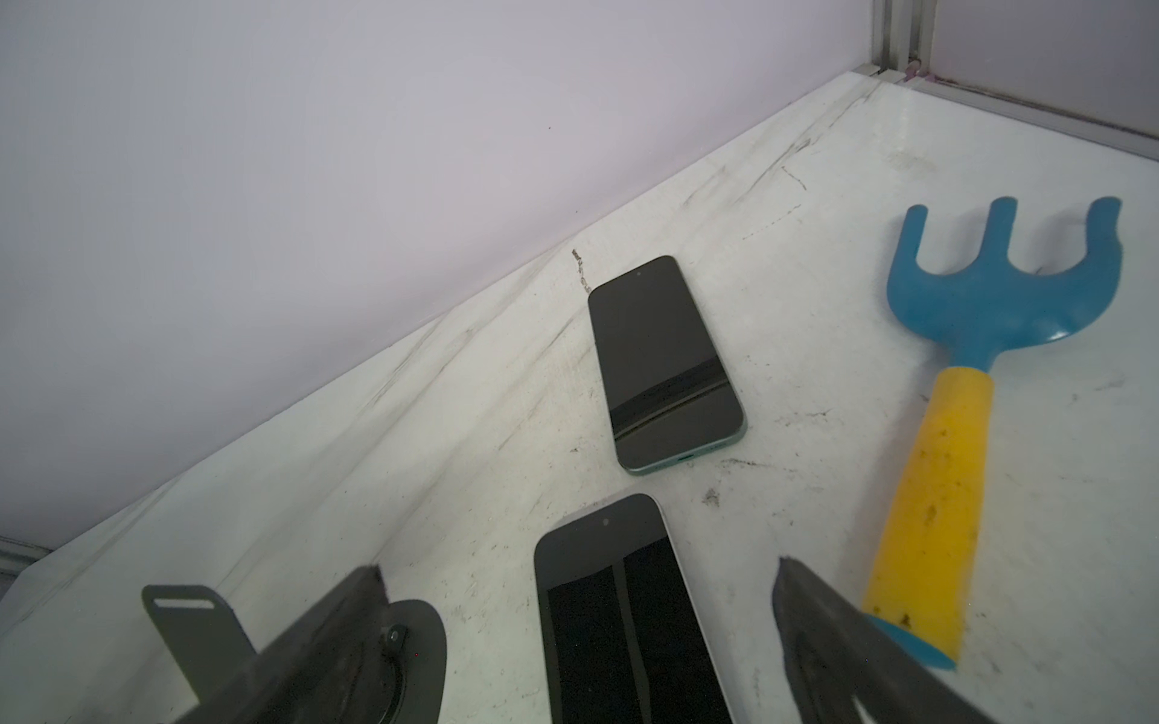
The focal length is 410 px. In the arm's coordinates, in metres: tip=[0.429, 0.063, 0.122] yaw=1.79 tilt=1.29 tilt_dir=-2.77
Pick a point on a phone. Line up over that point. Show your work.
Phone: pixel (625, 650)
Going straight down, the gripper lands at: (692, 666)
Gap right in the image ≈ -0.027 m
Gap up in the image ≈ 0.007 m
Image right, in the arm's axes = (cos(yaw), sin(yaw)) = (cos(1.79), sin(1.79)) = (-0.217, 0.976)
Image up, in the arm's axes = (-sin(yaw), cos(yaw)) = (-0.976, -0.217)
Move = gap right × image right + gap up × image up = -0.027 × (-0.217, 0.976) + 0.007 × (-0.976, -0.217) = (-0.001, -0.028) m
Goal = tip + move = (0.429, 0.063) + (-0.001, -0.028) = (0.428, 0.035) m
Length of the move = √((-0.001)² + (-0.028)²) = 0.028 m
Lined up to begin with (within 0.02 m)? 0.028 ≥ 0.02, so no
